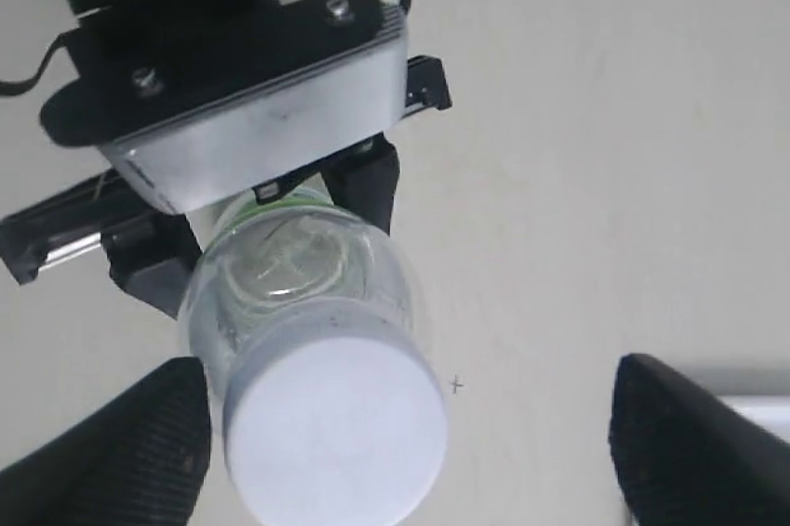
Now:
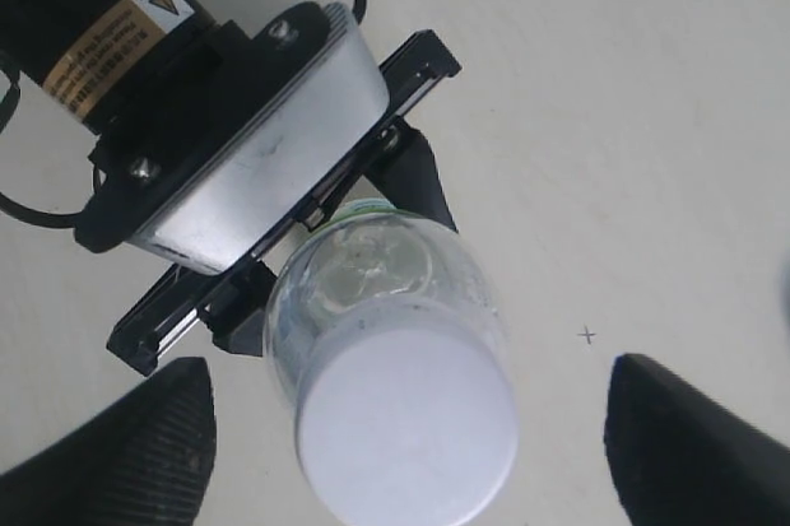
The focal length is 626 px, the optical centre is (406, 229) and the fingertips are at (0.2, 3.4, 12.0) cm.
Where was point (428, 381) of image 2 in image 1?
[375, 395]
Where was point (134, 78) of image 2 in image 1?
out of view
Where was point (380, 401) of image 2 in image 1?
[323, 404]
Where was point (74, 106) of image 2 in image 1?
out of view
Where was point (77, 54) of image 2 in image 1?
out of view
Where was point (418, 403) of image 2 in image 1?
[359, 413]
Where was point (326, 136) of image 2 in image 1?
[335, 124]
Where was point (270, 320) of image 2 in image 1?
[198, 283]
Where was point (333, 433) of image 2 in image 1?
[268, 424]
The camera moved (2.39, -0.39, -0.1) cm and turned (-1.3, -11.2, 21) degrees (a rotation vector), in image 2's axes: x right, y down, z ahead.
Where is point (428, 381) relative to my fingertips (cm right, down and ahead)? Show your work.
Match in image 1: (375, 395)
Lens distortion: small
With the camera's turn undone = (375, 395) rotated by (1.3, 11.2, -21) degrees = (555, 361)
Shift in x = 555 − 428 = 127 px
Pixels from centre = 555 − 406 = 149 px
Depth = (focal length × move right − pixels from centre × move ahead) / shift = (626 × 2.39 − 149 × (-0.1)) / 127 = (1496.14 − (-14.9)) / 127 = 1511.04 / 127 = 11.9 cm
Right of the camera = (x − centre x) × depth / focal length = (428 − 406) × 11.9 / 626 = 0.4 cm
Down from the camera = (y − centre y) × depth / focal length = (381 − 229) × 11.9 / 626 = 2.9 cm
Offset = (right, down, depth) − fingertips = (0.4, 2.9, 11.9) − (0.2, 3.4, 12.0) = (0.2, -0.5, -0.1) cm
Between the fingers? yes
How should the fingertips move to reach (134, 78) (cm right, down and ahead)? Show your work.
Match in image 1: out of view, so can't triangulate
Depth by eye ≈ 19.7 cm
Right of the camera = (x − centre x) × depth / focal length = (134 − 406) × 19.7 / 626 = -8.6 cm
Down from the camera = (y − centre y) × depth / focal length = (78 − 229) × 19.7 / 626 = -4.8 cm
Offset = (right, down, depth) − fingertips = (-8.6, -4.8, 19.7) − (0.2, 3.4, 12.0) = (-8.8, -8.2, 7.7) cm
Between the fingers? no
